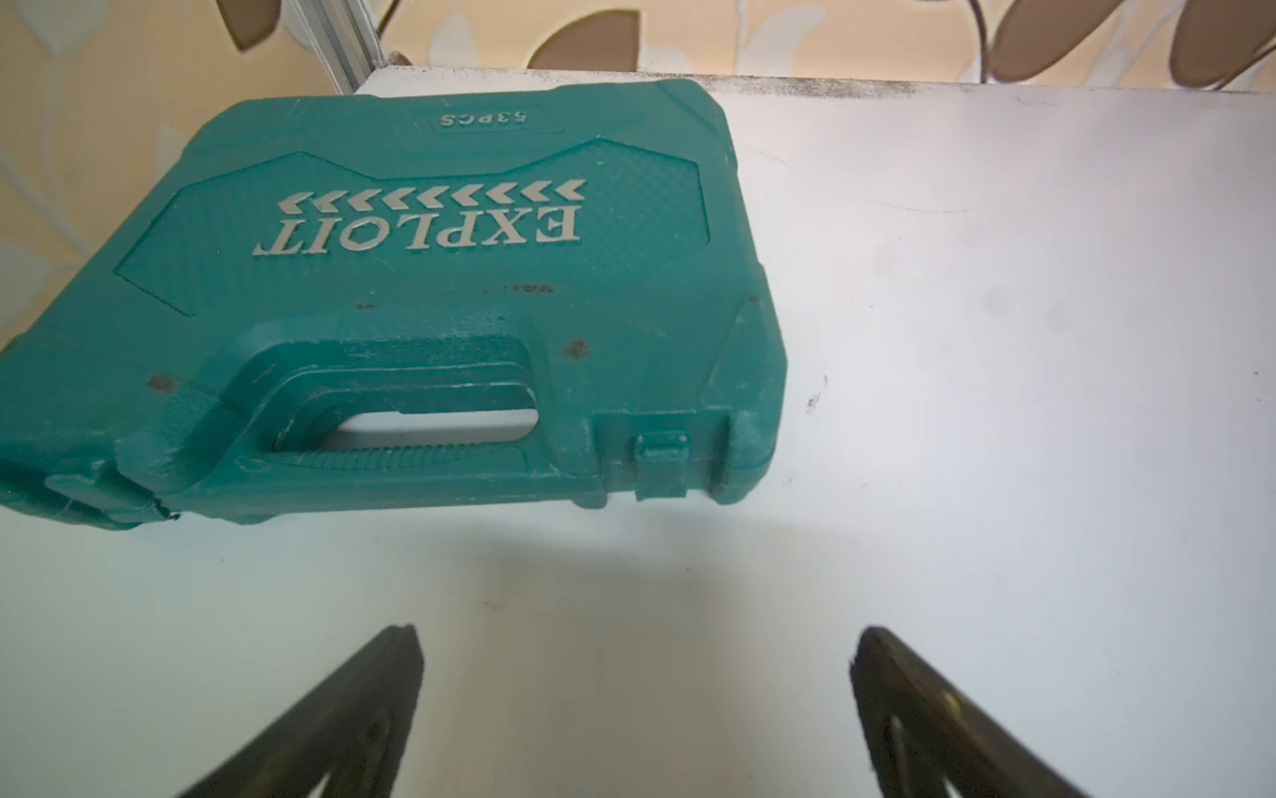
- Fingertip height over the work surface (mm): 46
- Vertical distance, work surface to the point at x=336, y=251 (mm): 55
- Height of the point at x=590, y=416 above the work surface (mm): 52
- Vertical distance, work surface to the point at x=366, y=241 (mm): 55
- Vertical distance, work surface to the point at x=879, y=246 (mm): 0
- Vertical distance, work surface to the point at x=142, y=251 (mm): 55
